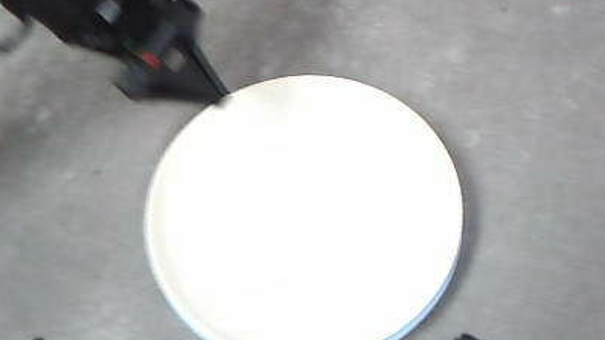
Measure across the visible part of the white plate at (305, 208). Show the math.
Actual size ≈ 20.8 cm
Edge pixels: (145, 222), (460, 222)
Size in the image = 460 - 145 = 315 px
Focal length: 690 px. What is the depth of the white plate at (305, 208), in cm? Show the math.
Distance from the camera = focal length · actual size / size in the image = 690 · 20.8 / 315 = 45.6 cm
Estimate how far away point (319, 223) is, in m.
0.470
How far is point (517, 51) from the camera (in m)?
0.523
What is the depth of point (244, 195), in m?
0.486
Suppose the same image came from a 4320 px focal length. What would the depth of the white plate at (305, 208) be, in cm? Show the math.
Distance from the camera = focal length · actual size / size in the image = 4320 · 20.8 / 315 = 285.3 cm
